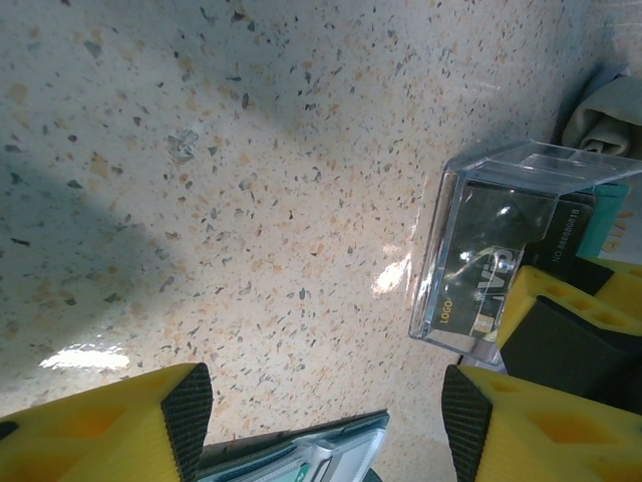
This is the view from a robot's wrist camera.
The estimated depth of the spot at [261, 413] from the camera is 15.8 centimetres.
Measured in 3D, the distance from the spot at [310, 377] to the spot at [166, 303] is 8.8 centimetres.
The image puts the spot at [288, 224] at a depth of 12.6 centimetres.
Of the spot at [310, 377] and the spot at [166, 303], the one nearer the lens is the spot at [166, 303].
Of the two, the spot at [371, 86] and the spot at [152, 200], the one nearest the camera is the spot at [152, 200].
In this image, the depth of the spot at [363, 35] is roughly 11.7 centimetres.
